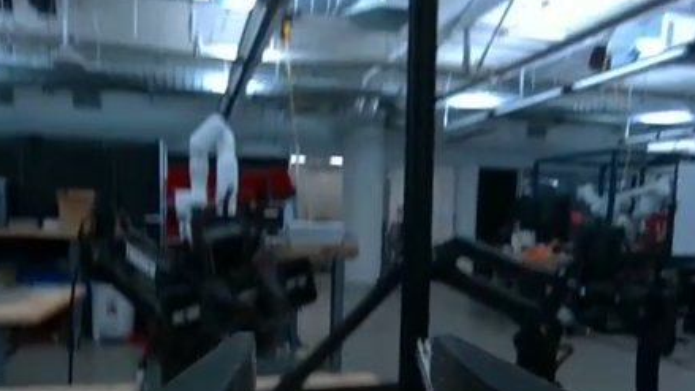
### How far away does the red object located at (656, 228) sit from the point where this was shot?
It's 477.6 cm away.

